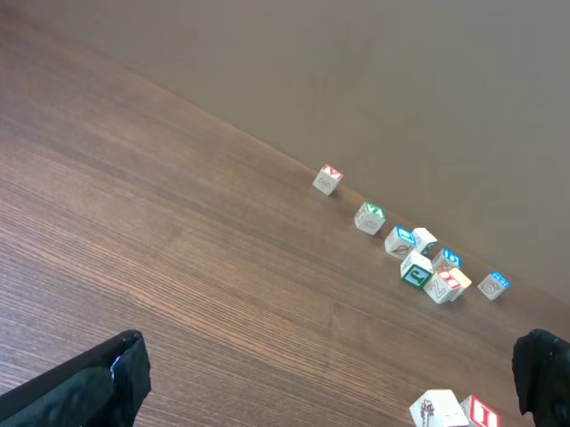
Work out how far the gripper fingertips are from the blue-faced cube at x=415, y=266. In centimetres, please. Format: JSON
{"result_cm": 40.2}

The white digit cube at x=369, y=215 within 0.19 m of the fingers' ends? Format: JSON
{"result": false}

